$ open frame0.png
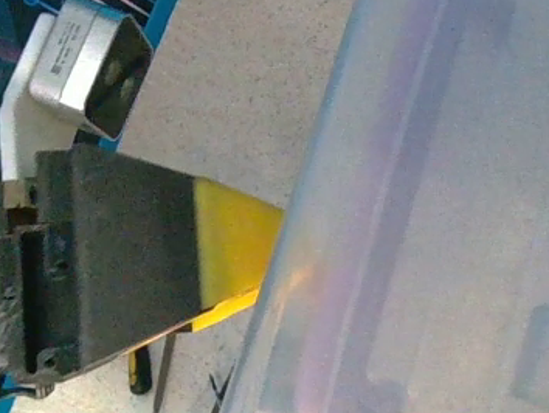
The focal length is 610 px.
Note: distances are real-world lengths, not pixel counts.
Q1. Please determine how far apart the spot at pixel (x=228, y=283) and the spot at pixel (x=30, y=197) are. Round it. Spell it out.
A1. Three inches

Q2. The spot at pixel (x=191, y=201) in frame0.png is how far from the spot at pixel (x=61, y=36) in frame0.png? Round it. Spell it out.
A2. Four inches

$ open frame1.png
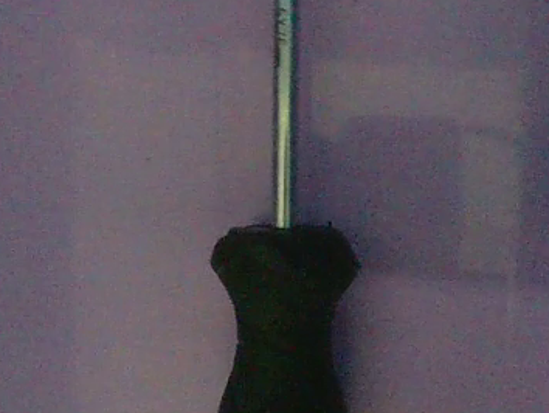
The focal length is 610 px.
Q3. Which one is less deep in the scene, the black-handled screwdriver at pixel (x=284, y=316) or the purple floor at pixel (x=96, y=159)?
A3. The black-handled screwdriver

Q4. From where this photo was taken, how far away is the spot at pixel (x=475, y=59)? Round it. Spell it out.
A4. Four inches

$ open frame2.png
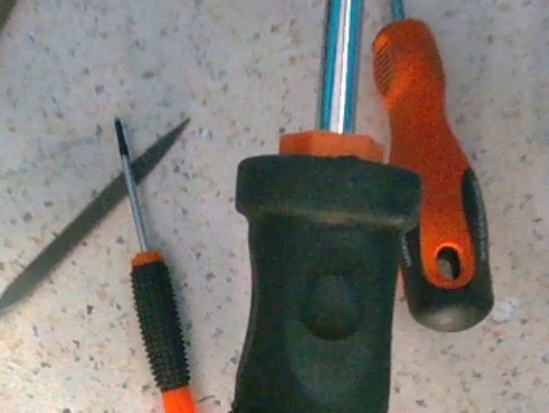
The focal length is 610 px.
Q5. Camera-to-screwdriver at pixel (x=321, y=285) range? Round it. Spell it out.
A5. Three inches

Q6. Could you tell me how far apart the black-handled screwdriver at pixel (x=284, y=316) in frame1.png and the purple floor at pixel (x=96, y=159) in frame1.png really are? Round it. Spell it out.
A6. Two inches

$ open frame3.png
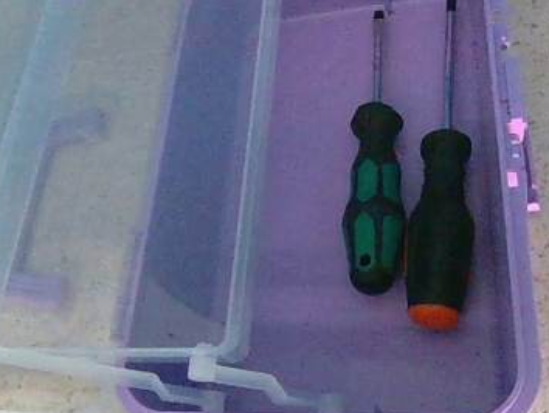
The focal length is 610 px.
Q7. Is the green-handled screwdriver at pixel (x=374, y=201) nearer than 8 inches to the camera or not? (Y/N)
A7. N

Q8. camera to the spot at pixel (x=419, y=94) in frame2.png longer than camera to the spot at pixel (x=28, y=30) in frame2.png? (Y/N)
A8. N

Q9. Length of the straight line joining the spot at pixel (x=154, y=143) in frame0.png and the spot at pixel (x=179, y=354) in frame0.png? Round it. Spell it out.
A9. Ten inches

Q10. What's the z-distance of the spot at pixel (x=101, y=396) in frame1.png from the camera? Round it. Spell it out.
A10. Five inches

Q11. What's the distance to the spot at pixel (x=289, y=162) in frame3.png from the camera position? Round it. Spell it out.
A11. Thirteen inches

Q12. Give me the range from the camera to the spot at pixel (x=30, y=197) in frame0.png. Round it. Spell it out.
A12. Eight inches

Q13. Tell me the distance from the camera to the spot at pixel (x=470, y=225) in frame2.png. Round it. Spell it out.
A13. Seven inches

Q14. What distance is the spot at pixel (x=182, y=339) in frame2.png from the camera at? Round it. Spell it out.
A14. Eight inches

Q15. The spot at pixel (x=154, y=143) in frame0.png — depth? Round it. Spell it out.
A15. Twenty-five inches

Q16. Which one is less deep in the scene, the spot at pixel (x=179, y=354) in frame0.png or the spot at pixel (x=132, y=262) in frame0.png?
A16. The spot at pixel (x=132, y=262) in frame0.png

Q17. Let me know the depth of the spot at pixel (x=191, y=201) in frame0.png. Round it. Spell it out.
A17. Six inches

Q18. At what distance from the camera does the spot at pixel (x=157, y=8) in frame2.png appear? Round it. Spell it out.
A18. Nine inches

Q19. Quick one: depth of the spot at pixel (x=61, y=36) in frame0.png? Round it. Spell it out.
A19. Eight inches

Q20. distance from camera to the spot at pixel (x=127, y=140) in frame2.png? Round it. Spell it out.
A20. Nine inches

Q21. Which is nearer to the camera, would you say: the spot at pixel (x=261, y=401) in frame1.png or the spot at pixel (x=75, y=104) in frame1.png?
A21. The spot at pixel (x=261, y=401) in frame1.png

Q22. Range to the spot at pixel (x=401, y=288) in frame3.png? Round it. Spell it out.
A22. Eleven inches

